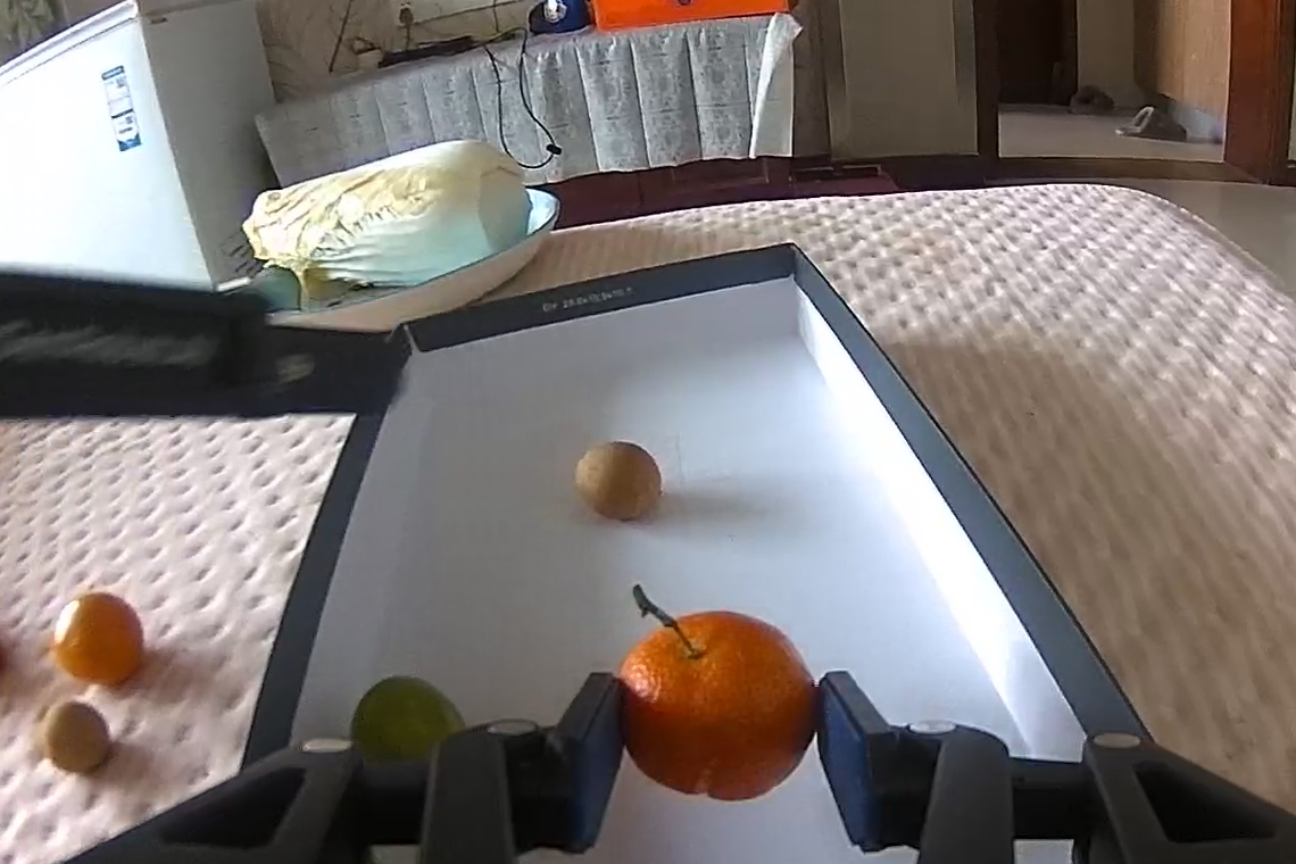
Were this image turned on its side clockwise, would the tangerine seen at (98, 640) be shown above or below the small round brown fruit seen at (616, 476)?
Answer:
above
If they were matching objects, which would take up fewer pixels in this wrist-camera shot, the larger orange seen at (716, 687) or the small round brown fruit seen at (616, 476)?
Answer:
the small round brown fruit
Would pulling the tangerine seen at (98, 640) toward the small round brown fruit seen at (616, 476) mean dragging it to the right in the image?
Answer:
yes
Once the picture is rotated 180 degrees, which would have the smaller top-origin y pixel value, the small round brown fruit seen at (616, 476) or the tangerine seen at (98, 640)?
Answer:
the tangerine
